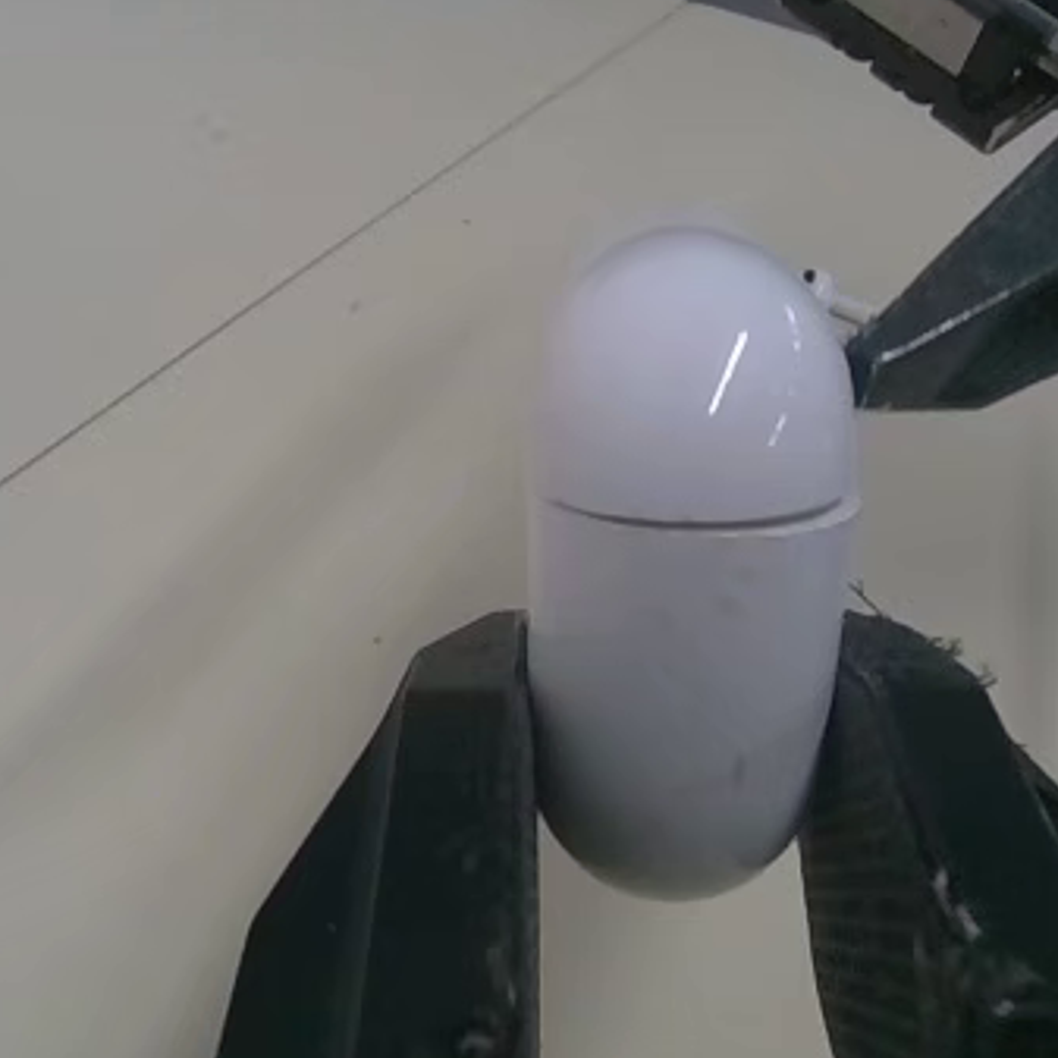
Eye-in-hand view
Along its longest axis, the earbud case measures 1.7 inches.
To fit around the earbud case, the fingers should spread 0.8 inches.
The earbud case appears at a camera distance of 2.9 inches.
